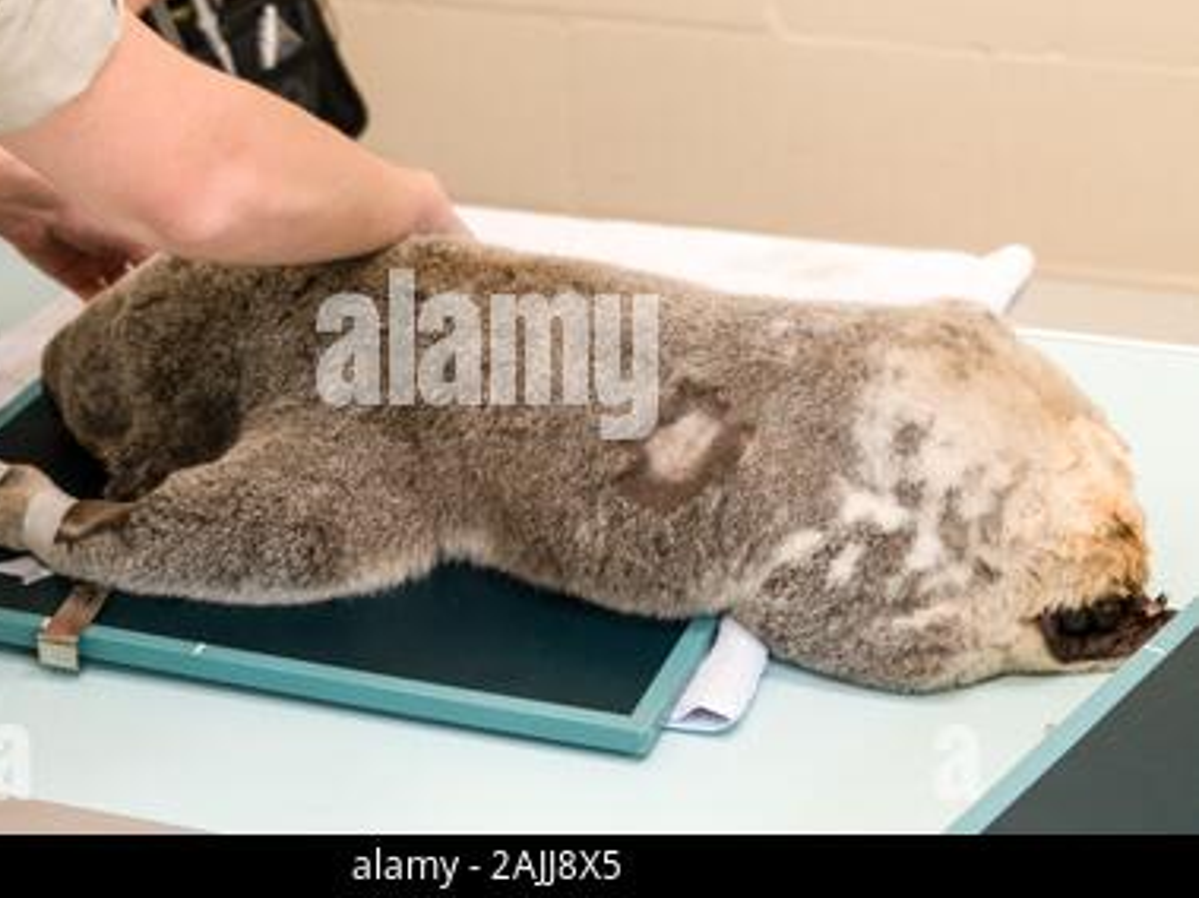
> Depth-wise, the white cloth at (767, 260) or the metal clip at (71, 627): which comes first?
The metal clip is the nearer one.
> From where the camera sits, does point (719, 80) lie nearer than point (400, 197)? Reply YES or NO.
NO
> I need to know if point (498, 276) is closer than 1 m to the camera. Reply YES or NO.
NO
